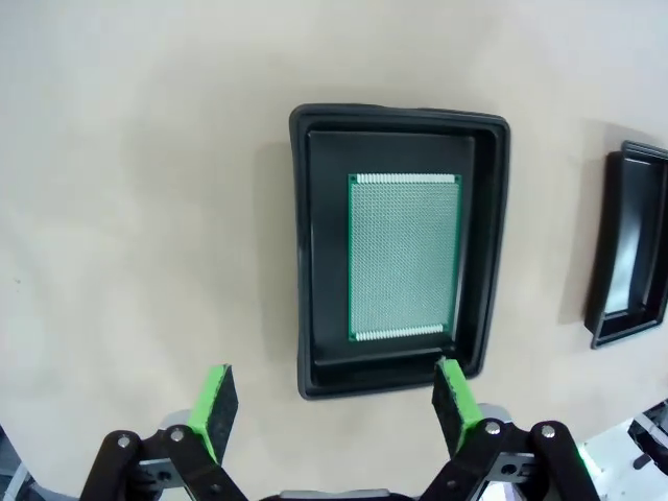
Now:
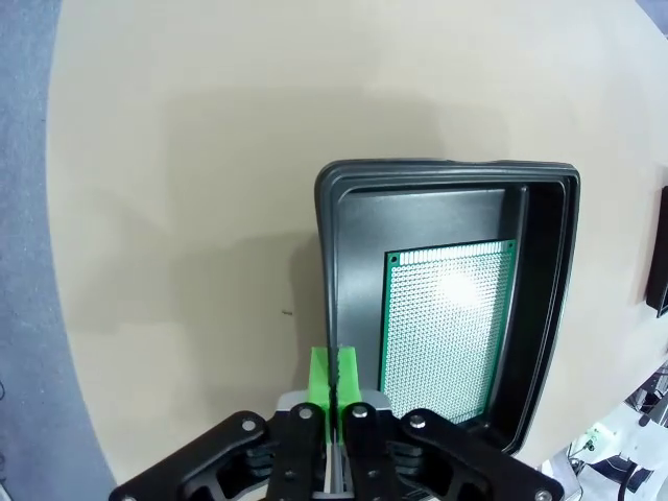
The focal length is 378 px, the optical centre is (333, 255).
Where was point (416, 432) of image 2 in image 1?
on the gripper
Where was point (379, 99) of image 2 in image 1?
[36, 135]
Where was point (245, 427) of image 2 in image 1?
on the gripper
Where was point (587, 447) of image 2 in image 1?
hidden
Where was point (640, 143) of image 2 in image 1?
[509, 85]
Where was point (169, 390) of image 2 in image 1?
out of view
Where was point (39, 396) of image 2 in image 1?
hidden
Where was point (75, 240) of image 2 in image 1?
out of view
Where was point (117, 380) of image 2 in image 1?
out of view
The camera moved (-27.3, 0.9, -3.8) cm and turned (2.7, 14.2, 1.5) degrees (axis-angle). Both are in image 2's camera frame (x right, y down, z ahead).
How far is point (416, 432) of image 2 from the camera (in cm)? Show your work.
Match in image 1: it moves with the camera, so can't triangulate
Estimated depth ≈ 10.7 cm
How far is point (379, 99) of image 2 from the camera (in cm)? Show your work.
Match in image 1: (36, 135)
Lens distortion: too large to triangulate
Estimated depth ≈ 17.8 cm
